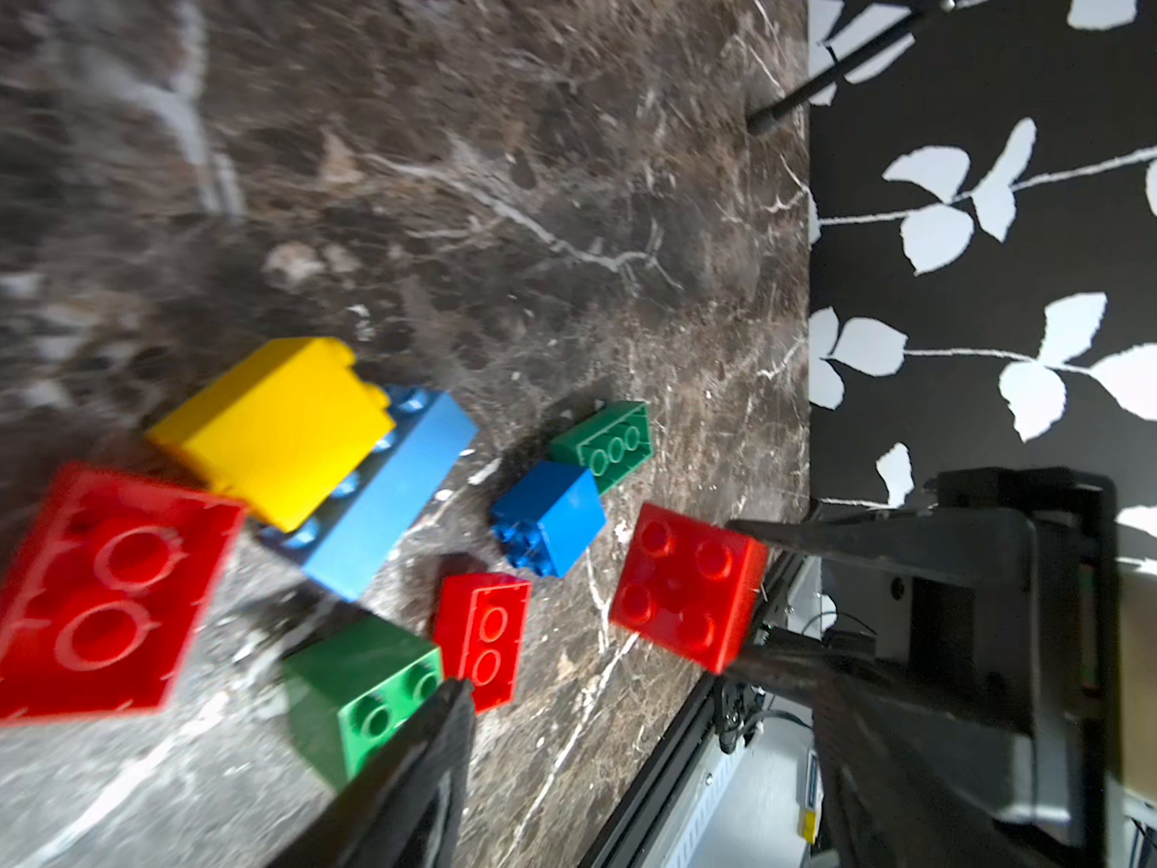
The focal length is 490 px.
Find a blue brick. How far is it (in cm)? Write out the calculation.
Pixel: (550, 516)
Endpoints: (508, 559), (594, 478)
Apparent size = sqrt((594 - 508)^2 + (559 - 478)^2) = 118 px
True size ≈ 5.2 cm
Depth = focal length * true size / apparent size = 490 * 5.2 / 118 = 21.6 cm
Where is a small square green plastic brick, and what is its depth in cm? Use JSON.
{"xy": [362, 679], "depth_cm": 14.9}
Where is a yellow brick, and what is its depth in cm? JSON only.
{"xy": [285, 423], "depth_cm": 12.6}
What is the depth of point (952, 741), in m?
0.124
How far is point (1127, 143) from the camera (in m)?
0.514
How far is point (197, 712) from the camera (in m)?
0.140
